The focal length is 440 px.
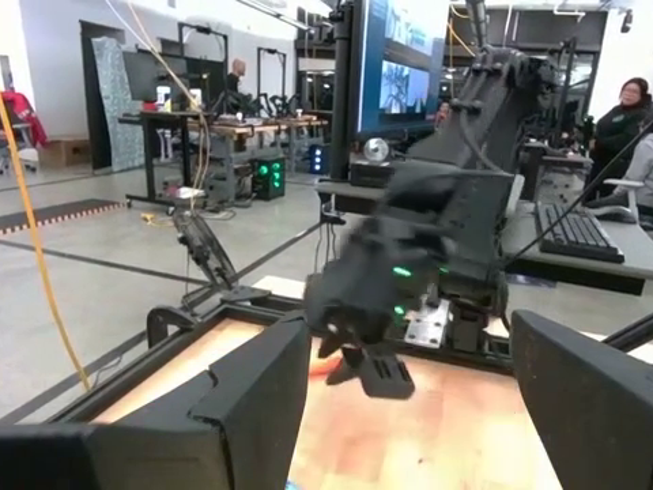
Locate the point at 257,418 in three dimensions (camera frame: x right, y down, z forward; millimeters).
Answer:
(-11, 28, 72)

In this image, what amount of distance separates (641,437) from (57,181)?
6.134 m

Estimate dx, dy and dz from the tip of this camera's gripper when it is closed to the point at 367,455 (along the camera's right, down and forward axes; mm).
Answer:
(22, 191, 328)

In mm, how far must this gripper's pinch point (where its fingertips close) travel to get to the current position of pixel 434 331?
557

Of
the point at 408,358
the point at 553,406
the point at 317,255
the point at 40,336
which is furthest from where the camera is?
the point at 317,255

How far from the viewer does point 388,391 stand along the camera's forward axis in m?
0.408

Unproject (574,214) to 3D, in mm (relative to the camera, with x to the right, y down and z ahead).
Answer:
(648, -80, 1093)

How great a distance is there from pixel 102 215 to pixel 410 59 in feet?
12.801

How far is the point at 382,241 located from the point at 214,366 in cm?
28.0

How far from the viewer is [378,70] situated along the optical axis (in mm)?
993

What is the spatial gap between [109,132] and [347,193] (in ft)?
17.475

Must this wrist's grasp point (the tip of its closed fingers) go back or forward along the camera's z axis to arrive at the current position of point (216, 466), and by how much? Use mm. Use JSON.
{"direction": "back", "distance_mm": 49}

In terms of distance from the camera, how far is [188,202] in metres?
4.068

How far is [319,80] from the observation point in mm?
5574

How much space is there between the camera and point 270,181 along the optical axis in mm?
5097

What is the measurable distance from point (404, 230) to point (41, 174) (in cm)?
627.3

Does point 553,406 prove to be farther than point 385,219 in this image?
No

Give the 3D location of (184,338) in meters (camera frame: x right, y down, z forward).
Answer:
(-0.192, 0.127, 0.615)

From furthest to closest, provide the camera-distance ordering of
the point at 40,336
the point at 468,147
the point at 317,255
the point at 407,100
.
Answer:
the point at 317,255, the point at 40,336, the point at 407,100, the point at 468,147

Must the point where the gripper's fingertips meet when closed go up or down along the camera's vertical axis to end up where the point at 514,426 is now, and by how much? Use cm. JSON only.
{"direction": "down", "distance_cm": 18.5}

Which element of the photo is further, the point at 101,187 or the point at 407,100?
the point at 101,187

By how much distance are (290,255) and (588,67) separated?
3.962 metres

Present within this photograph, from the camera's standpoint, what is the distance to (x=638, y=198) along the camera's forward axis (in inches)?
120.26

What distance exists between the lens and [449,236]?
38.3 cm

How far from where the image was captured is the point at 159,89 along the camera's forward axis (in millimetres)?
4189

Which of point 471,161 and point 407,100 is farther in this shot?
point 407,100

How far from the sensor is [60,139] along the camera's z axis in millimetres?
5632
